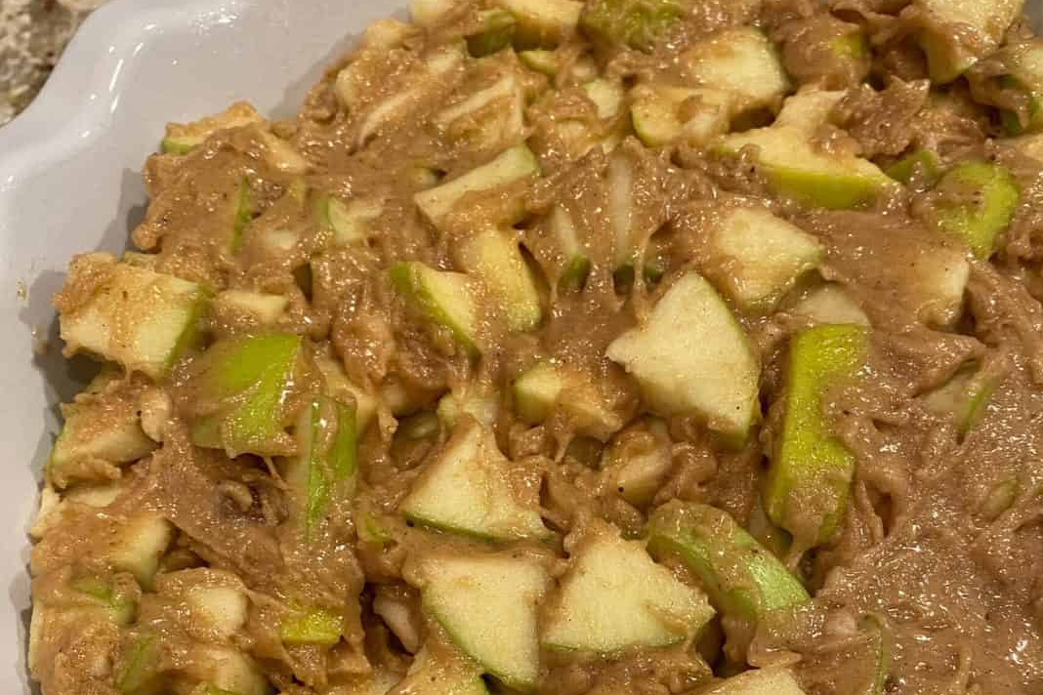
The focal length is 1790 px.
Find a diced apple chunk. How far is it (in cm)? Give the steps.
Position in the image: (812, 438)
Opposite edges: (801, 543), (827, 324)
Size in pixels = √((827 − 801)² + (543 − 324)²) = 221 px
Actual size ≈ 4.1 cm
Depth = focal length × actual size ÷ size in pixels = 1790 × 4.1 ÷ 221 = 33.2 cm
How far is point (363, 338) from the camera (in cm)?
35.1
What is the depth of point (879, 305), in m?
0.341
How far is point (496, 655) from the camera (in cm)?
32.4
